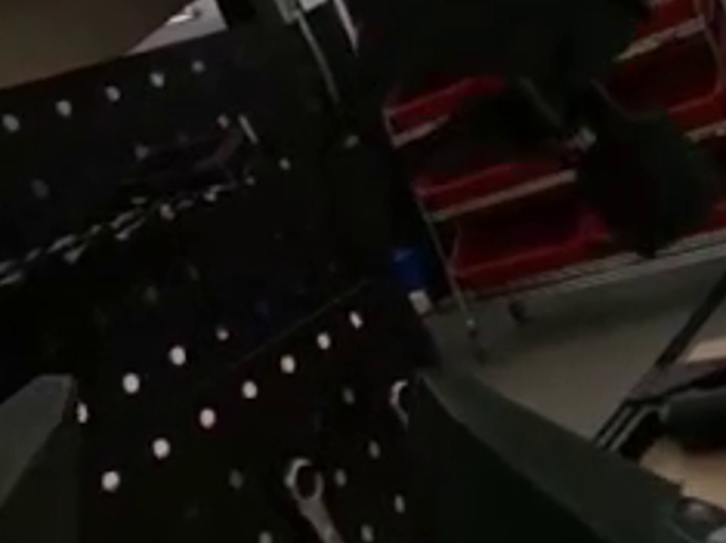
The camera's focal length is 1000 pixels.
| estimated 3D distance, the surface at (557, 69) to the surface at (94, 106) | 232 millimetres |
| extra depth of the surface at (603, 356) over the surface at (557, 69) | 3178 millimetres |
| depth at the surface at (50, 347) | 412 millimetres |
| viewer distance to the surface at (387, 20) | 340 millimetres |
